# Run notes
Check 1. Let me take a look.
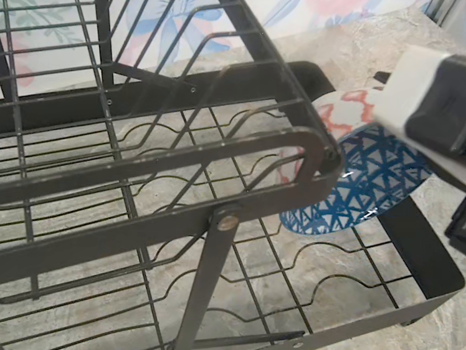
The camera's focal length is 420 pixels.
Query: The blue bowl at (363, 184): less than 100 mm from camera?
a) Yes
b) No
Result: b
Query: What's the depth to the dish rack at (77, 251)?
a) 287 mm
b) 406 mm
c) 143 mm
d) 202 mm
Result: c
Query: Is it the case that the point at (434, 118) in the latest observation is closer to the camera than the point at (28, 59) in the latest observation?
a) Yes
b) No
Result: a
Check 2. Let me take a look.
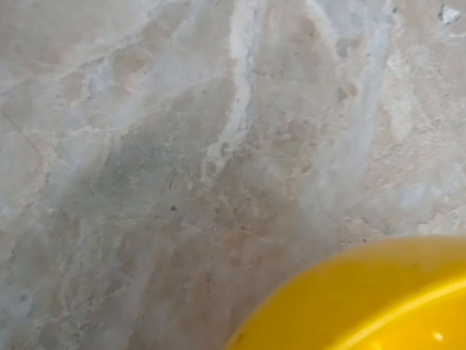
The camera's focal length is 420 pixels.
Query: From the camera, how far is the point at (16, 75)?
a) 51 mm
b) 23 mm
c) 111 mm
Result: c
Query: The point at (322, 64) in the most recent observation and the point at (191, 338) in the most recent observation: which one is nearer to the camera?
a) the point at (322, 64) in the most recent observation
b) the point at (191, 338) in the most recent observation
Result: b
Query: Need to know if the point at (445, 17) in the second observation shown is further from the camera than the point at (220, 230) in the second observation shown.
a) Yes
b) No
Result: a
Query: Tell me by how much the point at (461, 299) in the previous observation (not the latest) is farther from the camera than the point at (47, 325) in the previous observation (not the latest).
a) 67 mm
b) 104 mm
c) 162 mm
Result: b
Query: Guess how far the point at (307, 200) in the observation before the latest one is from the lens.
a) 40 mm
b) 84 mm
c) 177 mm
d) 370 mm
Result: c
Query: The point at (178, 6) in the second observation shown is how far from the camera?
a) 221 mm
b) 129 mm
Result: b
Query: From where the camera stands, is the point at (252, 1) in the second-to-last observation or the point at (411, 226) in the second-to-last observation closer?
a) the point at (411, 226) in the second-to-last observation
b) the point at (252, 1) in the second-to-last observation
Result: a
